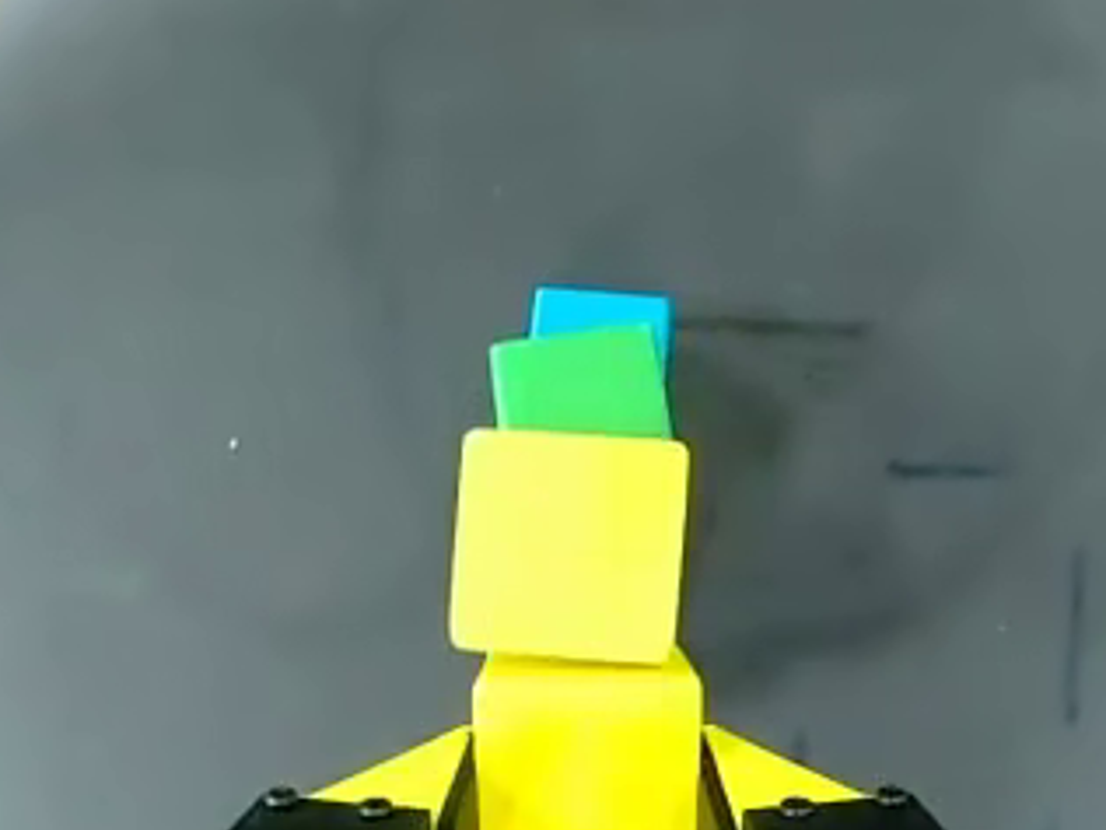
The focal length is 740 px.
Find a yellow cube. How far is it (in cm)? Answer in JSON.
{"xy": [572, 520], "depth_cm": 9.7}
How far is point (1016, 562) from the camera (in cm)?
17.9
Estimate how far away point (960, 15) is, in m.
0.19
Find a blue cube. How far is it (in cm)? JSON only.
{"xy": [565, 309], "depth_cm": 16.0}
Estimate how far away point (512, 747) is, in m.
0.09
